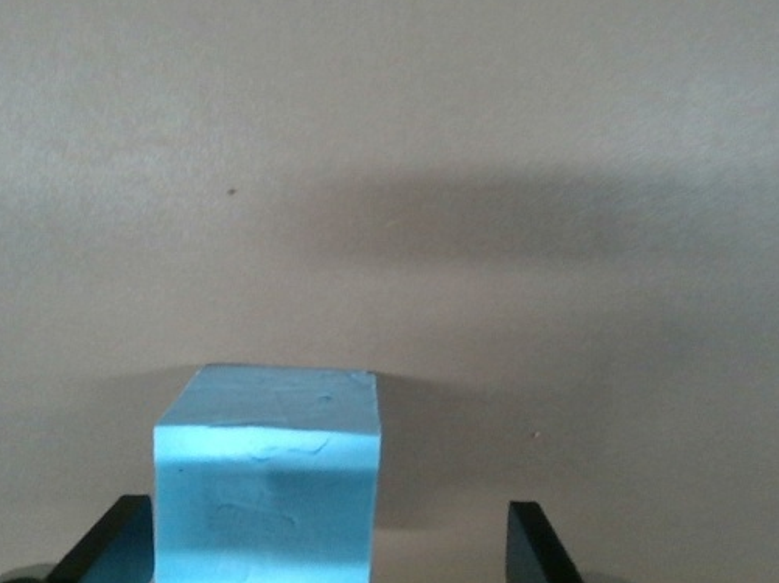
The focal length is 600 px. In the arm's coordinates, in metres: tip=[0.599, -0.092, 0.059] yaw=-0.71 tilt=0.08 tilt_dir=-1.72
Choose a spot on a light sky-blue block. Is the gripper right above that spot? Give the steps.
Light sky-blue block: at (268, 496)
Where the gripper would land: (331, 530)
Offset right in the image ≈ -0.017 m
Offset up in the image ≈ 0.010 m
Image right, in the arm's axes = (cos(yaw), sin(yaw)) = (cos(-0.71), sin(-0.71)) = (0.758, -0.652)
Image up, in the arm's axes = (-sin(yaw), cos(yaw)) = (0.652, 0.758)
Move = offset right × image right + offset up × image up = -0.017 × (0.758, -0.652) + 0.010 × (0.652, 0.758) = (-0.006, 0.019) m
Goal = tip + move = (0.599, -0.092) + (-0.006, 0.019) = (0.593, -0.073) m
Distance to move = √((-0.006)² + 0.019²) = 0.01992 m
Lined up (within 0.02 m)? 0.01992 < 0.02, so yes
